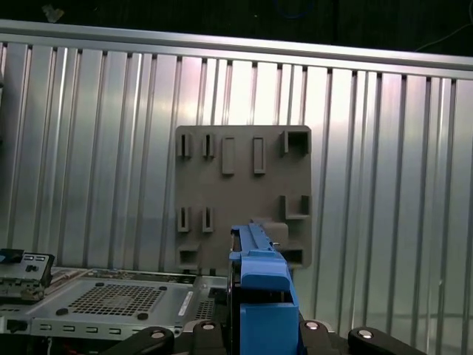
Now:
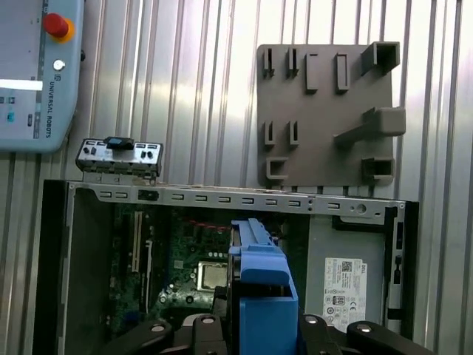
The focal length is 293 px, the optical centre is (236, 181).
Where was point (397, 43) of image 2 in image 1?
[309, 130]
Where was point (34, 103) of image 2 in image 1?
out of view
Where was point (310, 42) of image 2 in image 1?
[228, 120]
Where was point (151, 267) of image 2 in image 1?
out of view
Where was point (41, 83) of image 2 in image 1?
out of view
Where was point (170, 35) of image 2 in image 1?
[90, 116]
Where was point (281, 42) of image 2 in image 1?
[200, 123]
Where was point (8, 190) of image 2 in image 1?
out of view
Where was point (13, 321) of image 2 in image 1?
out of view
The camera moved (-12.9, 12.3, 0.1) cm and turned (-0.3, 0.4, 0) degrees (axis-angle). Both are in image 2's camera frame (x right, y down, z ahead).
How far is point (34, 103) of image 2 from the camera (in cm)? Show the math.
Same point in image 1: out of view, so can't triangulate
Depth: about 41.2 cm
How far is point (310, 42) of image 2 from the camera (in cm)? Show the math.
Same point in image 1: (228, 120)
Lens distortion: small
Without the rotation = (228, 120) rotated by (0.3, -0.4, 0) degrees = (226, 118)
Parallax in x = 226 - 310 = -84 px
Pixels from centre = 226 - 236 = -10 px
Depth = (focal length * move right - pixels from centre * move ahead) / parallax = (293 * (-12.9) - (-10) * 0.1) / (-84) = (-3779.7 - (-1)) / (-84) = -3778.7 / (-84) = 45.0 cm
